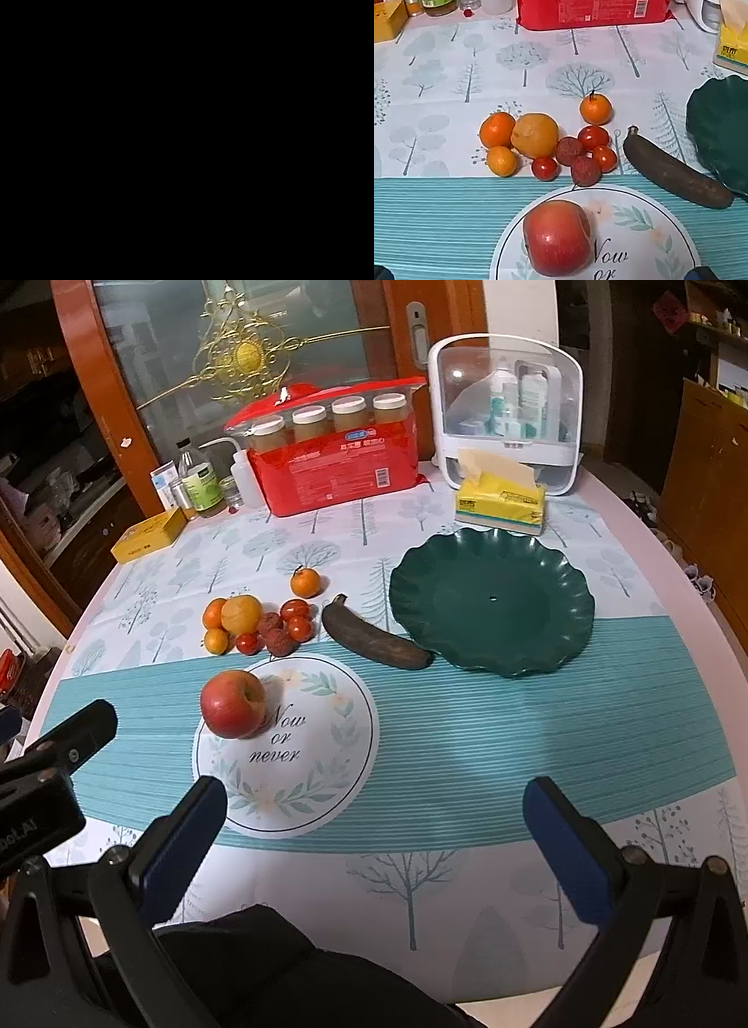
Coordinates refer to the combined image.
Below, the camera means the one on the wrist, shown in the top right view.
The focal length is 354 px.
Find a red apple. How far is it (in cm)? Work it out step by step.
Location: (557, 236)
Opposite edges: (551, 200), (565, 276)
Apparent span = sqrt((565 - 551)**2 + (276 - 200)**2) = 77 px
Actual span ~ 6.7 cm
Depth = focal length * actual span / apparent span = 354 * 6.7 / 77 = 30.8 cm
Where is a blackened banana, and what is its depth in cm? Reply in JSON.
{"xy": [675, 172], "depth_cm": 34.8}
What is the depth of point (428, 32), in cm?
62.7
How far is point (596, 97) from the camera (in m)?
0.42
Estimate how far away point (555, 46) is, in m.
0.56
